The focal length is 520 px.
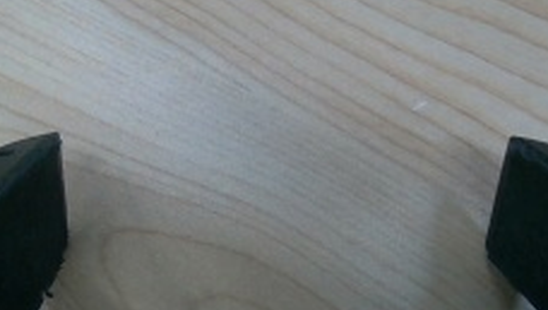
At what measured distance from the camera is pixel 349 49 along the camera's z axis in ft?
0.409

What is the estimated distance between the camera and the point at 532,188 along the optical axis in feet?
0.274

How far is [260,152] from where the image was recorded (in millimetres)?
111

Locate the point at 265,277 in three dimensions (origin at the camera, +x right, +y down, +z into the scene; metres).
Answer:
(-0.002, 0.023, 0.100)

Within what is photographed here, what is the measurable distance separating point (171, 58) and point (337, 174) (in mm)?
46

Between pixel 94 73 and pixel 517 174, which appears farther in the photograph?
pixel 94 73

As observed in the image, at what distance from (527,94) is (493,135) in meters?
0.015

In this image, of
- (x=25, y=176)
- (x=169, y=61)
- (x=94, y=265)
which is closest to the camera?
(x=25, y=176)

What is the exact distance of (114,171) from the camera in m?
0.106

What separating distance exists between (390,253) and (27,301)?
66 millimetres

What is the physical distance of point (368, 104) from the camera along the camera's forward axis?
119 mm

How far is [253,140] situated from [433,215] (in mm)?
39

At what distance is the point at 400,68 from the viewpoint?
4.86 inches

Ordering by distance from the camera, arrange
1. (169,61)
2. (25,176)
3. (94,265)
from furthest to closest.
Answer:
1. (169,61)
2. (94,265)
3. (25,176)

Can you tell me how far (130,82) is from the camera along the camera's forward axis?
11.6 cm

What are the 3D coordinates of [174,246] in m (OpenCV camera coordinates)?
(-0.020, 0.018, 0.100)

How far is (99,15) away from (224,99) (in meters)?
0.039

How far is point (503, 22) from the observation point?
0.132 meters

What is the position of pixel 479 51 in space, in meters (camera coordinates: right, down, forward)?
(0.048, -0.025, 0.128)

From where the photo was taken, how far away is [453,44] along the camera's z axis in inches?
5.04

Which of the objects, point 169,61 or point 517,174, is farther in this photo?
point 169,61

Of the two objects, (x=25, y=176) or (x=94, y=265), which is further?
(x=94, y=265)
